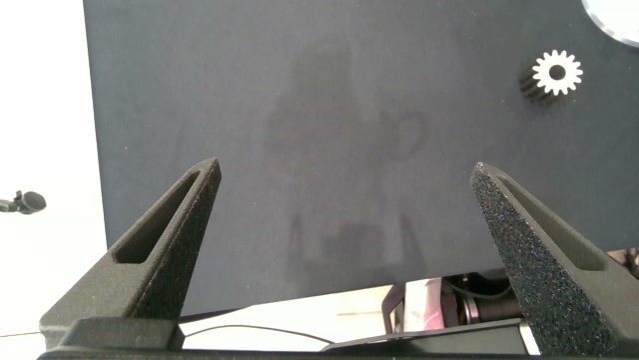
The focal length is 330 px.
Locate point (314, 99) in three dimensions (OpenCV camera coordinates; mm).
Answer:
(-6, -84, 341)

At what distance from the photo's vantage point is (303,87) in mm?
344

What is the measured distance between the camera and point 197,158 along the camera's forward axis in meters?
0.347

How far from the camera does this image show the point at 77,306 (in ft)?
0.212

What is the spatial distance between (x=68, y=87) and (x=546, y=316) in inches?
18.56

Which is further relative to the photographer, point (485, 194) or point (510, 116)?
point (510, 116)

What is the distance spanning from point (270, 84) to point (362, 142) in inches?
4.62

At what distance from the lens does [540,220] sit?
0.314 feet

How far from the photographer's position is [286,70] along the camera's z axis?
34.7 centimetres

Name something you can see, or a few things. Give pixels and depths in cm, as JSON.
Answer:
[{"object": "gear", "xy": [556, 73], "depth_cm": 30.3}]

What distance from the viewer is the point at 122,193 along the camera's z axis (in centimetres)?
35.2

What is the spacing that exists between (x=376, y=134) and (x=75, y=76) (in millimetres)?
349

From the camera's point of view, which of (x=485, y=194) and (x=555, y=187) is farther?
(x=555, y=187)

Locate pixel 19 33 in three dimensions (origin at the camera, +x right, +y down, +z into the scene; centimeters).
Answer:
(-35.5, -17.3, 38.2)

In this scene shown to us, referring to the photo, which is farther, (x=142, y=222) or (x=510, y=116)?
(x=510, y=116)

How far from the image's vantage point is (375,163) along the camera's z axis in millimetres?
330

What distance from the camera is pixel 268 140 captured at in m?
0.343

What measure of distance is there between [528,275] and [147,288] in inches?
3.89
